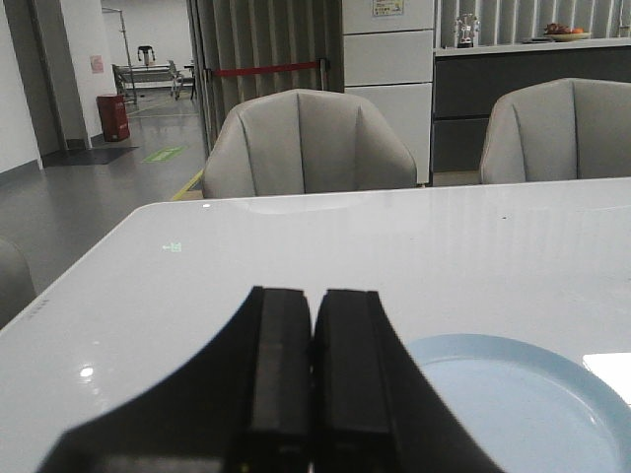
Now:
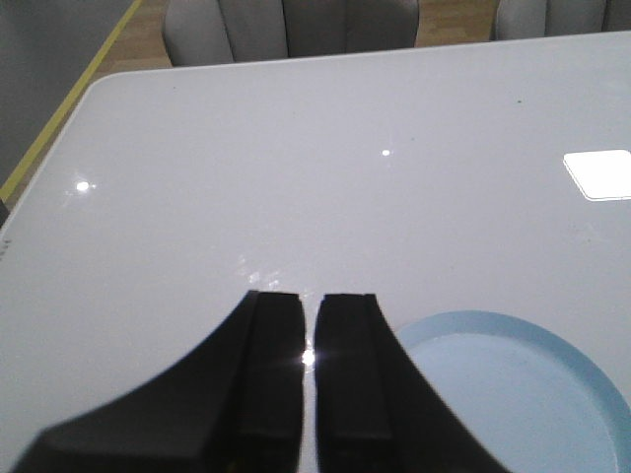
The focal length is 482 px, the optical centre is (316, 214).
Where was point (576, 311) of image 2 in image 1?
[568, 345]
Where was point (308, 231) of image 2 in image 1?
[316, 292]
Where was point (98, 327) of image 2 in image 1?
[113, 353]
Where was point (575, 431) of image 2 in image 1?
[576, 428]
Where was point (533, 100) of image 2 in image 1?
[517, 216]
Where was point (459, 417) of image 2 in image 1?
[459, 416]
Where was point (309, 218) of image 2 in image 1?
[317, 284]
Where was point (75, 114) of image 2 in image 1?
[118, 224]
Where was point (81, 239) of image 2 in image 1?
[108, 297]
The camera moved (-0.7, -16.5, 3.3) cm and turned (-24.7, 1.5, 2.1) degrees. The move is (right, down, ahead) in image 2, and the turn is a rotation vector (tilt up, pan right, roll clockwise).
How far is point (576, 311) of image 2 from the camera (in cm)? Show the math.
Same point in image 1: (568, 345)
Lens distortion: small
Corrected for the turn = (568, 345) rotated by (24.7, -1.5, -2.1) degrees = (548, 124)
Shift in y = 124 - 311 = -187 px
Pixels from centre = 124 - 214 = -90 px
Depth = (focal length × move down - pixels from centre × move ahead) / shift = (482 × (-16.5) - (-90) × 3.3) / (-187) = (-7953 - (-297)) / (-187) = -7656 / (-187) = 40.9 cm
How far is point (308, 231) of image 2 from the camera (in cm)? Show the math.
Same point in image 1: (316, 292)
Lens distortion: small
Corrected for the turn = (316, 292) rotated by (24.7, -1.5, -2.1) degrees = (302, 80)
Shift in y = 80 - 231 = -151 px
Pixels from centre = 80 - 214 = -134 px
Depth = (focal length × move down - pixels from centre × move ahead) / shift = (482 × (-16.5) - (-134) × 3.3) / (-151) = (-7953 - (-442.2)) / (-151) = -7510.8 / (-151) = 49.7 cm
